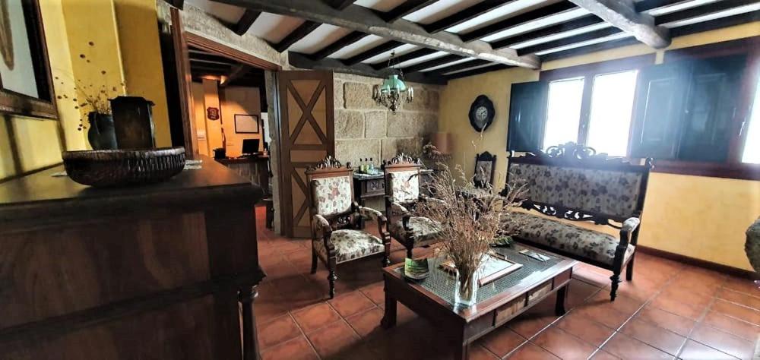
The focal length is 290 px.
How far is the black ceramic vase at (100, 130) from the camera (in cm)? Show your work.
Endpoints: (101, 112), (101, 150)
Real size ≈ 14.8 cm
Size in pixels = 150 - 112 = 38 px
Distance from the camera = focal length × real size / size in pixels = 290 × 14.8 / 38 = 112.9 cm
